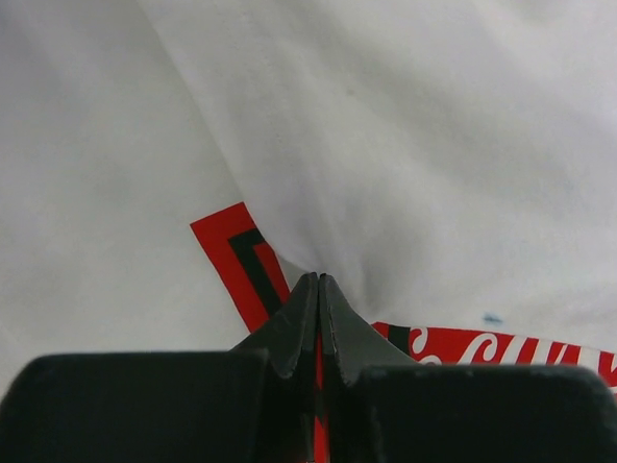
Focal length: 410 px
1. I want to know how far pixel [613, 115] is from the camera.
13.6 cm
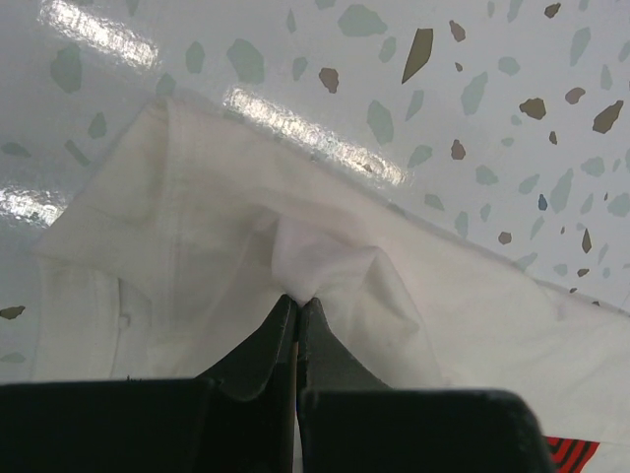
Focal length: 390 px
2. I want to know how far pixel [581, 381] is from the camera.
28.2 cm
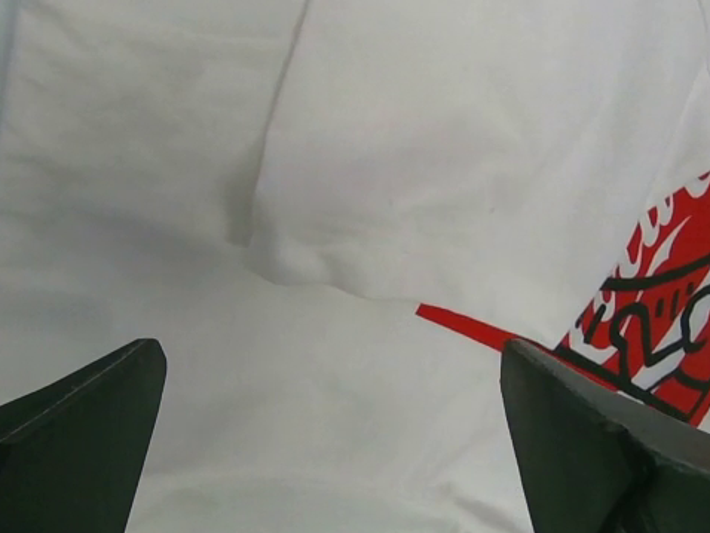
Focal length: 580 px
3. I want to know how far pixel [603, 9] is from the camera.
23.7 cm
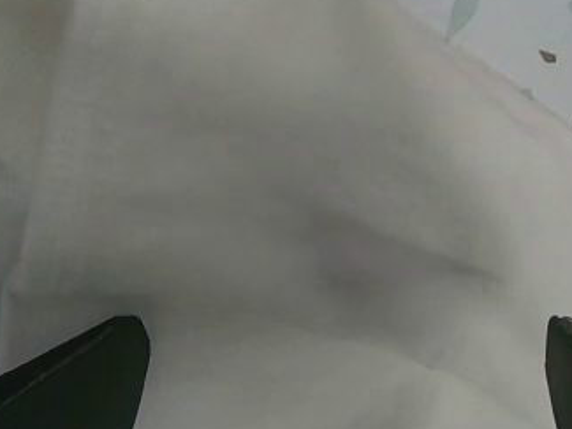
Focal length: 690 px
4. I want to know how far pixel [391, 238] is from the camera.
16.5 cm
